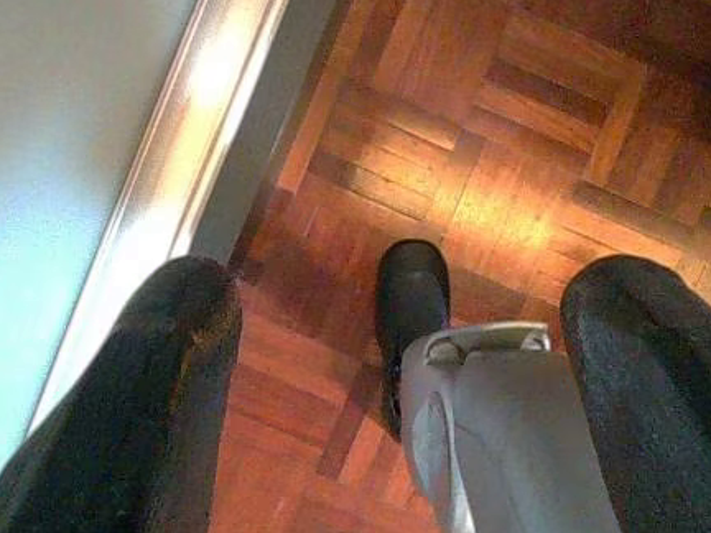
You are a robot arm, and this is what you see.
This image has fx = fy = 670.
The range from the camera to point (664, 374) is 0.073 m.
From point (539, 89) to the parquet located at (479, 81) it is 0.059 m.
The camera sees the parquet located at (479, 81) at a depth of 0.660 m.
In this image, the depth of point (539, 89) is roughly 0.653 m.
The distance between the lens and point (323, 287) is 0.670 m.
